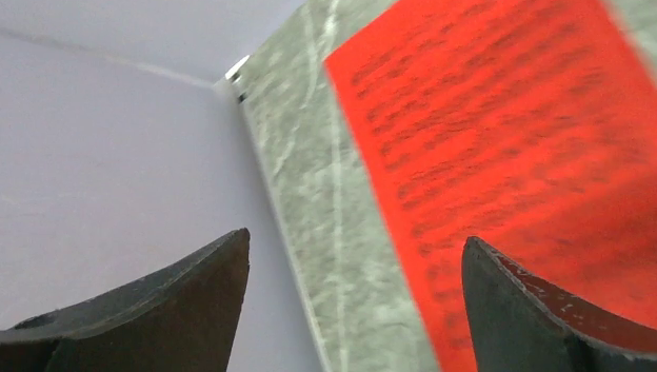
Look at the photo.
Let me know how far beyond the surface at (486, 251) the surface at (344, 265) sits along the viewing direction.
0.290 m
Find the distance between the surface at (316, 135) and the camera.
0.436 m
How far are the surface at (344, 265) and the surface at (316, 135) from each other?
0.124 m
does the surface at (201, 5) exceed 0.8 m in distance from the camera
No
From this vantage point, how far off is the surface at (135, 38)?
0.458 m
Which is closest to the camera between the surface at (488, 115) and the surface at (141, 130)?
The surface at (488, 115)
